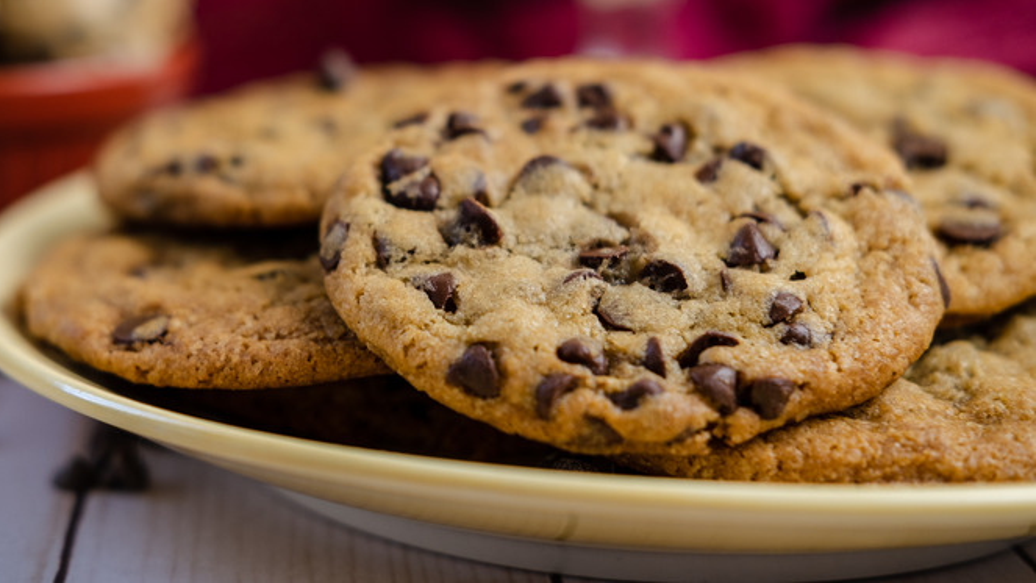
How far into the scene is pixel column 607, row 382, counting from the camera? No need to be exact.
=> ~21 cm
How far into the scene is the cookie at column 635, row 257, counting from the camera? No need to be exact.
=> ~23 cm
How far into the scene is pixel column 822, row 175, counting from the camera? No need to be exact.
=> ~25 cm
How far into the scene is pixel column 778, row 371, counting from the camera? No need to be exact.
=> ~21 cm
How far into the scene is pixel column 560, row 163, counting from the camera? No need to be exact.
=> ~25 cm
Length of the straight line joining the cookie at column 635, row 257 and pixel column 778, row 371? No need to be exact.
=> ~3 cm
